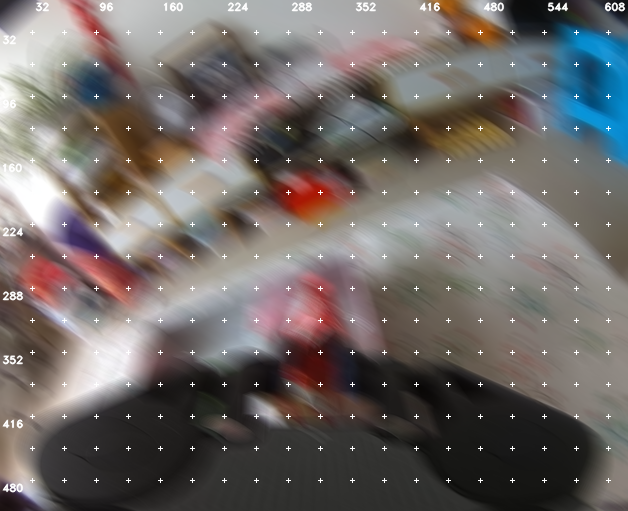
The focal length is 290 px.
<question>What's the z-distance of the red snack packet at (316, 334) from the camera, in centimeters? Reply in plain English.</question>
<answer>The estimated depth of the red snack packet at (316, 334) from the camera is 12.9 cm.</answer>
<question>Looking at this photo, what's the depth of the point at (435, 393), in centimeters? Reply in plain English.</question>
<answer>Looking through the camera, the point at (435, 393) is about 7.3 cm away.</answer>
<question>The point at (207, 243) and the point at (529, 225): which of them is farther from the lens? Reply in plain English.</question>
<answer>Of the point at (207, 243) and the point at (529, 225), the one farther from the camera is the point at (207, 243).</answer>
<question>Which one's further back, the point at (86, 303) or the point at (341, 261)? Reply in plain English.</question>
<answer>Between the point at (341, 261) and the point at (86, 303), the one that lies farther from the camera is the point at (86, 303).</answer>
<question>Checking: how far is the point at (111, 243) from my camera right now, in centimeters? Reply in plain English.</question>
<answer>The point at (111, 243) has a depth from the camera of 108.1 cm.</answer>
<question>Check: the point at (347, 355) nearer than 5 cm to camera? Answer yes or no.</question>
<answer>No</answer>
